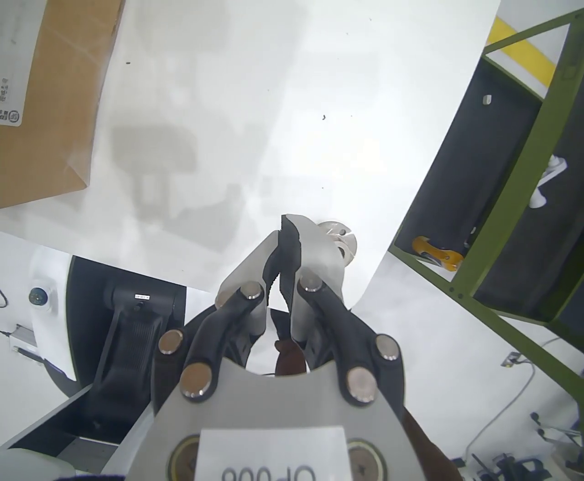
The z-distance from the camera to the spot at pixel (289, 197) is 21.9 cm.
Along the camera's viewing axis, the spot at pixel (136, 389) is 59.1 cm out.
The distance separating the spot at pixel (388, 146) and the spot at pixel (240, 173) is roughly 14.6 cm.
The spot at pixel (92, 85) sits 16.1 cm from the camera.
